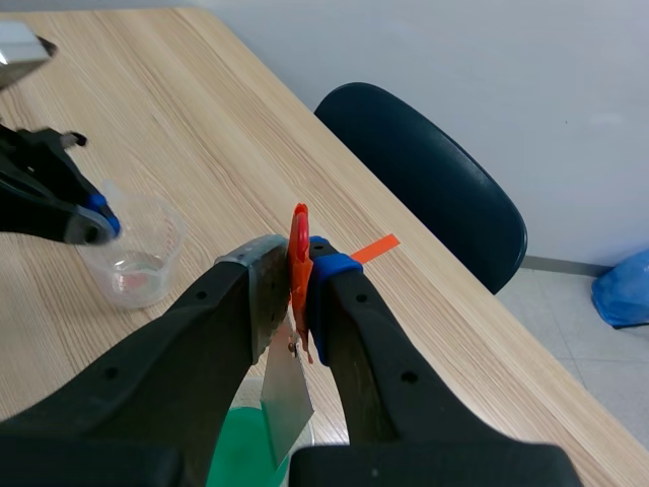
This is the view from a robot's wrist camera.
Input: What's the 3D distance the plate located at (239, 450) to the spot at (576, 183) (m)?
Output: 1.36 metres.
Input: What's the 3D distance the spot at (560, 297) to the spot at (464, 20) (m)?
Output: 1.28 metres.
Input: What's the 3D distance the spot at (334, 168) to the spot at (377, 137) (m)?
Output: 0.10 metres.
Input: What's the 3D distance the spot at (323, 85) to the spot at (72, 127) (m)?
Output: 0.59 metres.
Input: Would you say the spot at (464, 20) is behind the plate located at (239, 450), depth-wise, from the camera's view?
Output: Yes.
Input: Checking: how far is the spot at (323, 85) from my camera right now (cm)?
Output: 97 centimetres.
